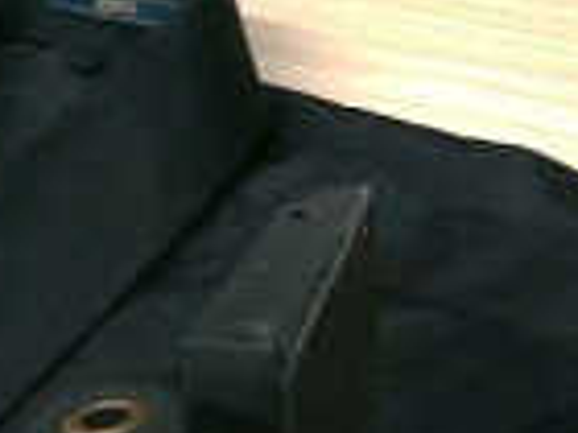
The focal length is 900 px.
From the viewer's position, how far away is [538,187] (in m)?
0.21

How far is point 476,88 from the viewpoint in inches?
9.93

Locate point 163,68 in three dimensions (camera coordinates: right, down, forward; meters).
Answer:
(-0.029, -0.037, 0.235)

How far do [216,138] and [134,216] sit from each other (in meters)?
0.03

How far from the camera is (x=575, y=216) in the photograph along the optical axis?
0.20 meters

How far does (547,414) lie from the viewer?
0.545ft

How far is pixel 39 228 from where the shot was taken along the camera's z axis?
0.23 m

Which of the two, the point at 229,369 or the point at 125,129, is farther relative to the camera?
the point at 125,129

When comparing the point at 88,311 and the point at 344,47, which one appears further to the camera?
the point at 344,47

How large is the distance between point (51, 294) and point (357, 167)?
0.08 metres

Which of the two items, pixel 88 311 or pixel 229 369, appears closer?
pixel 229 369

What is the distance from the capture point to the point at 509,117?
0.24 m

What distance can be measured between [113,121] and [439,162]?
0.260 ft

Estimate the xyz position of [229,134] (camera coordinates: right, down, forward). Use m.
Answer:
(-0.014, -0.021, 0.243)

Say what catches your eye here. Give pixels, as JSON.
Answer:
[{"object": "cloth", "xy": [509, 319]}]

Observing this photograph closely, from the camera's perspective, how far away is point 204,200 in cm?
24.0

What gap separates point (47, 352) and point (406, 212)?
8.9 cm

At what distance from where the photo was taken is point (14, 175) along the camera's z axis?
22.8cm
